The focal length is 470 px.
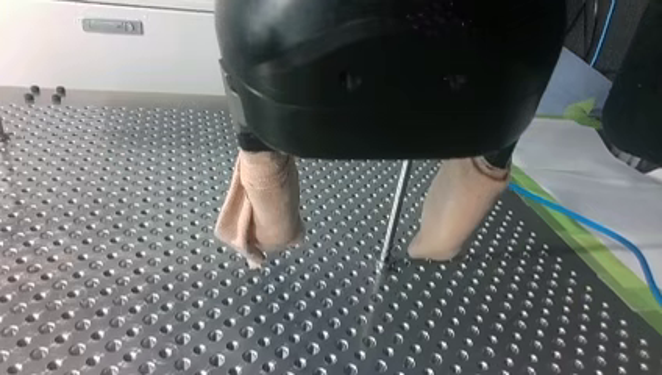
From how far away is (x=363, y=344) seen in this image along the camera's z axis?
0.319 meters

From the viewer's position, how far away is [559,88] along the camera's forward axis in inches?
37.87

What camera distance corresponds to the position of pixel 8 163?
45.1 cm

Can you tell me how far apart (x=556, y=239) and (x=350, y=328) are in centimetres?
25.5

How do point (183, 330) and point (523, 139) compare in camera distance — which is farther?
point (523, 139)

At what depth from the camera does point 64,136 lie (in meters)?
0.512

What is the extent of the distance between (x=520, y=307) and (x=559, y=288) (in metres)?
0.053

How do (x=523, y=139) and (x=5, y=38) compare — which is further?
(x=5, y=38)

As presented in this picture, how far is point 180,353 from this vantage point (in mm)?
291

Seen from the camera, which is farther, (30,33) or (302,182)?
(30,33)

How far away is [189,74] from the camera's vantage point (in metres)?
1.091

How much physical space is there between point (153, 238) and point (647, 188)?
0.627m

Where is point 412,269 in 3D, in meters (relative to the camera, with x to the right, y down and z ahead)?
(0.064, 0.056, 0.396)

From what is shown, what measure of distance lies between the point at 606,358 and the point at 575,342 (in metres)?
0.022

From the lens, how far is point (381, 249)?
414 millimetres

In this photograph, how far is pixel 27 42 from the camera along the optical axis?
3.198ft

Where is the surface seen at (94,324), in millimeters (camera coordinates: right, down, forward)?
(-153, 77, 302)
